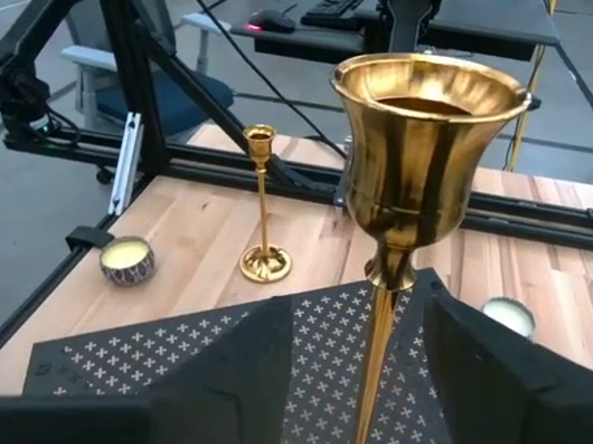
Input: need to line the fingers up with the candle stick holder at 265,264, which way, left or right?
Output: left
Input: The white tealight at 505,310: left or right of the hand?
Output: right
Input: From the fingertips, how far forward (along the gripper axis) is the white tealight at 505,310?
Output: about 12.6in
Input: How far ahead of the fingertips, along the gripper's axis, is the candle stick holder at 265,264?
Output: about 15.8in
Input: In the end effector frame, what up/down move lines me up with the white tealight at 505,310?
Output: down: 7.5in
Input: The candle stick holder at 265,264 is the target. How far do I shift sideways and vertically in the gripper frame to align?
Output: left: 3.3in; down: 6.6in
